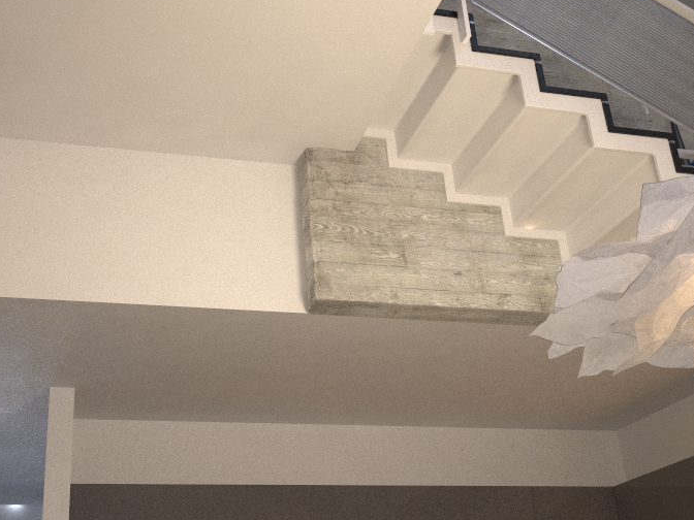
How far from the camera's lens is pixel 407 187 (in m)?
4.62

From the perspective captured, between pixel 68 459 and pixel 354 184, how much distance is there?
2182mm

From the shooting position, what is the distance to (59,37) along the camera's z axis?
3.68 meters

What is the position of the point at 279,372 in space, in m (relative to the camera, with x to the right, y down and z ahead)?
(-0.38, 0.64, 5.11)

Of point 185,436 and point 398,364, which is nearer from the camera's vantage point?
point 398,364

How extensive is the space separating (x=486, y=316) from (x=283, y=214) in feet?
3.68

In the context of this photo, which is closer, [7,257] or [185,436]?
[7,257]

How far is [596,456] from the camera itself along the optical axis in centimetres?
668

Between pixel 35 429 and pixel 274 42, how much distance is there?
329 centimetres

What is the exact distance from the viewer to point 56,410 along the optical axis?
5007mm

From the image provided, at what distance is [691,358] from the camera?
231cm

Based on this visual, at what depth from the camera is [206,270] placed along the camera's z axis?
4284mm

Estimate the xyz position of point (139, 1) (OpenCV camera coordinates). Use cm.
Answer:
(-80, -100, 353)

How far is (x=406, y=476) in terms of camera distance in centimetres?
616

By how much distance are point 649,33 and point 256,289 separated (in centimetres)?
214

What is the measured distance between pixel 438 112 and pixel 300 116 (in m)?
0.64

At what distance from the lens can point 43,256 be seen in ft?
13.3

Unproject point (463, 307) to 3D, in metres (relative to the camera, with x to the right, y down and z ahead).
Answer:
(0.55, 0.23, 4.42)

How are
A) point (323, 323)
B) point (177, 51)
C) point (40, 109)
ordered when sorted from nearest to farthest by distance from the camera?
point (177, 51) → point (40, 109) → point (323, 323)

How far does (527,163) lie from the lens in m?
4.47

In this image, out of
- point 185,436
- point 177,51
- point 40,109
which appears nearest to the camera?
point 177,51

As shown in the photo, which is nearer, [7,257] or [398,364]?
[7,257]

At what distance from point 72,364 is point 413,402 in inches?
86.1
